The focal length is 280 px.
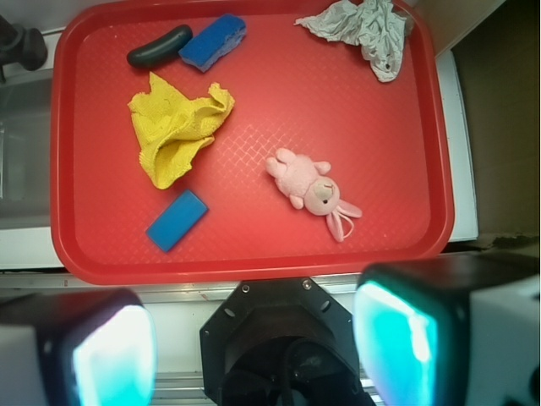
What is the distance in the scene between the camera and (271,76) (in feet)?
0.98

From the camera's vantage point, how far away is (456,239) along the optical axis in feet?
0.98

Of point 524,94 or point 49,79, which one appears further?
point 49,79

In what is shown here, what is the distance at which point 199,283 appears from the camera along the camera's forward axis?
0.28m

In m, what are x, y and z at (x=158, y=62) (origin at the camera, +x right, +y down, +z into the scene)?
(-0.106, -0.155, 0.291)

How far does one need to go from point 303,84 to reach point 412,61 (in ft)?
0.43

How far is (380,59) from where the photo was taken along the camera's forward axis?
11.38 inches

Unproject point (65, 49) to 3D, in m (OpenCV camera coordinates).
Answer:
(-0.213, -0.175, 0.287)

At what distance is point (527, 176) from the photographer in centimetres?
23.8

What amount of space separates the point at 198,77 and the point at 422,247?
11.79 inches

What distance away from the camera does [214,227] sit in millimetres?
290

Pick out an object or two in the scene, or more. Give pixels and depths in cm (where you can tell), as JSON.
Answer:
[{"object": "blue block", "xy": [176, 220], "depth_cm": 28.5}, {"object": "rounded sponge", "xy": [213, 41], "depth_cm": 28.6}, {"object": "pink plush rabbit", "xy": [314, 192], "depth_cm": 27.2}, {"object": "yellow cloth", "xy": [176, 128]}, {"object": "crumpled grey-white rag", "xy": [358, 24], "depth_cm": 28.3}, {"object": "red tray", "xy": [338, 253], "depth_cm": 29.1}]

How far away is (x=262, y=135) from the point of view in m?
0.30

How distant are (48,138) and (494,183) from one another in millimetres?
490

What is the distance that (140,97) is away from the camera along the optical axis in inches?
10.68

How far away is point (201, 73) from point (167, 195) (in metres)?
0.14
